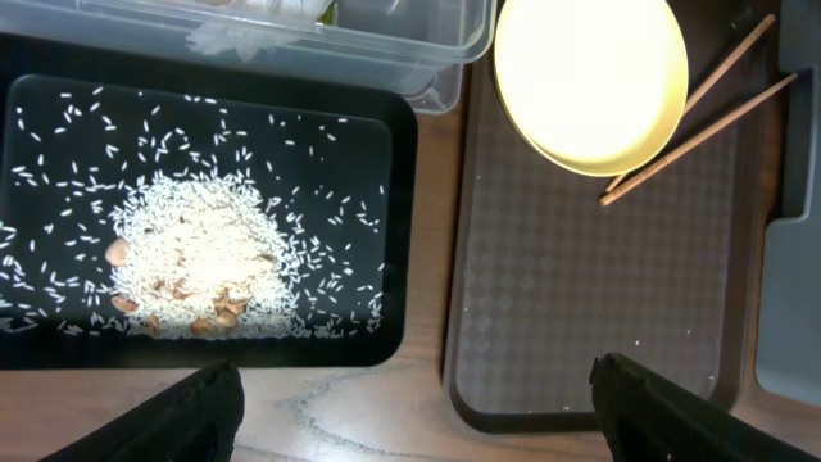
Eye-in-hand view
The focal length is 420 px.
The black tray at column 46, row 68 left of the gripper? Yes
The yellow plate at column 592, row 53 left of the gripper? No
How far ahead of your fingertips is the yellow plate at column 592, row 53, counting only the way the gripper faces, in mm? Something like 324 millimeters.
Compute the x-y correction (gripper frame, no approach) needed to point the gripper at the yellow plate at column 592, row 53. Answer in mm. It's 156 millimeters right and 53 millimeters up.
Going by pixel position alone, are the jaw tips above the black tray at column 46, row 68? No.
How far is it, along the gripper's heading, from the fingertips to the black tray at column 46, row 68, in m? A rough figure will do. It's 0.21 meters.
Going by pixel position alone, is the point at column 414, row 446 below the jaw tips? Yes.
